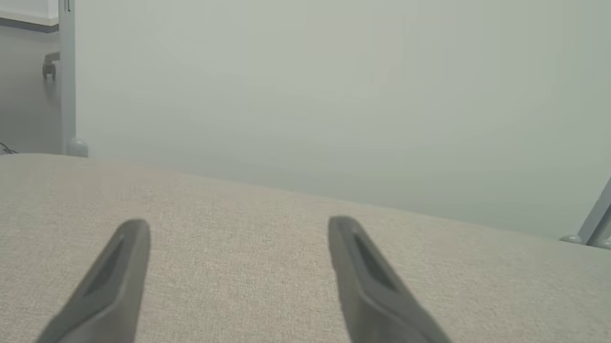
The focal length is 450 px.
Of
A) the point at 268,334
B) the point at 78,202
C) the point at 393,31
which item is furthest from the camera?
the point at 393,31

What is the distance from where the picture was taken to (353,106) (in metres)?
0.825

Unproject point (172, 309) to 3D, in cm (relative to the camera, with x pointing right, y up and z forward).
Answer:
(-9.3, -9.8, 30.3)

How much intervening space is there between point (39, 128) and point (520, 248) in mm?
1602

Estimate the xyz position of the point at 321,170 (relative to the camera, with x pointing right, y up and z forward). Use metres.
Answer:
(0.030, 0.000, 0.878)

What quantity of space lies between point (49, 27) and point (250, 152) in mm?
2470

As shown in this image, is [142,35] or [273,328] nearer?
[273,328]

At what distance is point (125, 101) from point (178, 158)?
14.9 cm

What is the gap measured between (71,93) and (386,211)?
26.04 inches

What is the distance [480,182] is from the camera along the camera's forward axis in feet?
2.888

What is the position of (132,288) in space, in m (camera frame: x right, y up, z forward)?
(-0.033, -0.022, 0.081)

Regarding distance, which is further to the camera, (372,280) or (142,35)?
(142,35)

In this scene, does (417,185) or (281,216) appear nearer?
(281,216)

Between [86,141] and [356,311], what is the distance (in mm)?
920

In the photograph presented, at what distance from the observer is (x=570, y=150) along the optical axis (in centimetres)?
85.2

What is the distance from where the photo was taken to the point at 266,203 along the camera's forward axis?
0.482 m

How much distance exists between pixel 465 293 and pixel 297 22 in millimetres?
531

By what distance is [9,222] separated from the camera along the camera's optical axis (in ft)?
1.189

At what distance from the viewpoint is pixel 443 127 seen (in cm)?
83.7

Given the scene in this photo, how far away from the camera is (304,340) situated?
307 millimetres

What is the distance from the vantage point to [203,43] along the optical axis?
2.582ft

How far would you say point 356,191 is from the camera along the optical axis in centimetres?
88.1

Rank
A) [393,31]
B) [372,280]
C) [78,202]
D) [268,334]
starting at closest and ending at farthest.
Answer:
[372,280], [268,334], [78,202], [393,31]
